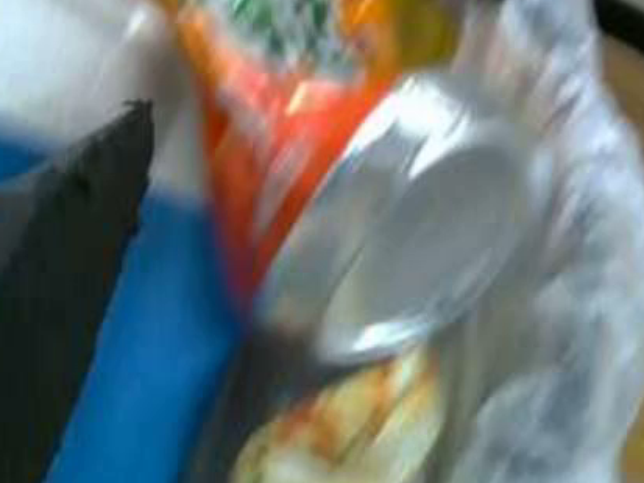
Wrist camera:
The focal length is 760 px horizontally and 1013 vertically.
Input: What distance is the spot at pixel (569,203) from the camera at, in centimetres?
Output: 14.7 centimetres
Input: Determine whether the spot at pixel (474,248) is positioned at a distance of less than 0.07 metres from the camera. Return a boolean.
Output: False
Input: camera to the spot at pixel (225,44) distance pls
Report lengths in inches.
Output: 5.7 inches
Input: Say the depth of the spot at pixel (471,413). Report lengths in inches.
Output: 5.6 inches
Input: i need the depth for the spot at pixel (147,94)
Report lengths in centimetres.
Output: 14.1 centimetres
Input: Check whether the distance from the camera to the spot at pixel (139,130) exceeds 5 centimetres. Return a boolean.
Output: True
